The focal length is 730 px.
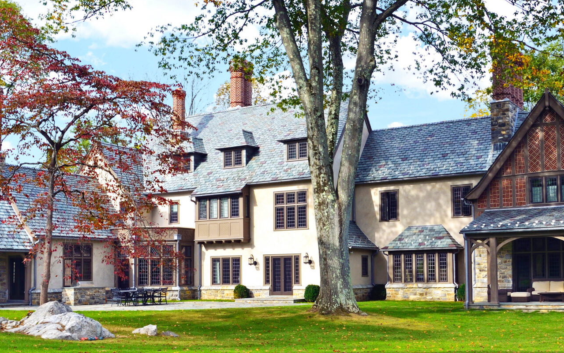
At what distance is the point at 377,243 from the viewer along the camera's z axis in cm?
3459

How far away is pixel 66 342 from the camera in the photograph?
14.6 metres

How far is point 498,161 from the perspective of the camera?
95.4 ft

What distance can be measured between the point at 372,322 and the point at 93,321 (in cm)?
761

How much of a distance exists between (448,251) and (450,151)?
4803 mm

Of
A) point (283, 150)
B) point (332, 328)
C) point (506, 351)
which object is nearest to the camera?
point (506, 351)

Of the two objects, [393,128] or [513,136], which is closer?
[513,136]

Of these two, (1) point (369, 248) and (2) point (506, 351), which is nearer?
(2) point (506, 351)

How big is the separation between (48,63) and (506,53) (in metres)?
12.7

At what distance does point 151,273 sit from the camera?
3818cm

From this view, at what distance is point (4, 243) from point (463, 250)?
64.9 ft

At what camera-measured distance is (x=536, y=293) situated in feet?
89.6

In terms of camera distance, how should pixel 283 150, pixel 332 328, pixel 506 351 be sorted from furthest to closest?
pixel 283 150 → pixel 332 328 → pixel 506 351

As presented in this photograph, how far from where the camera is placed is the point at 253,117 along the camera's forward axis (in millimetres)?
39715

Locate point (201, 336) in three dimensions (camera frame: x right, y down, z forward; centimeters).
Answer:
(-184, 366, 1688)

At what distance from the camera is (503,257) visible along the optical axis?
97.1ft

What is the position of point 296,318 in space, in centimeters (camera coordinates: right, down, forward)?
(42, 400, 2080)

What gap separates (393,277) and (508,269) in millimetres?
5681

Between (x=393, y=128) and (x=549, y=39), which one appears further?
(x=393, y=128)

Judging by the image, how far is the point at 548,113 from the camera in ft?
92.2

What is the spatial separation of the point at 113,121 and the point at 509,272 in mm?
17477

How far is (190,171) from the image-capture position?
3911cm

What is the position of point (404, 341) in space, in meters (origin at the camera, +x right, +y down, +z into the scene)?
(2.65, 3.59, 16.14)
